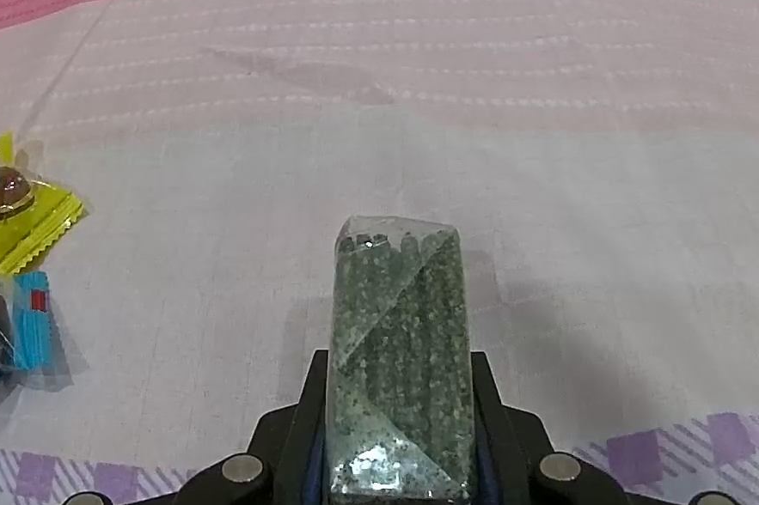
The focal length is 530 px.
Find a dark green seaweed bar and give the pixel.
column 402, row 337
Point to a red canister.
Red canister not visible
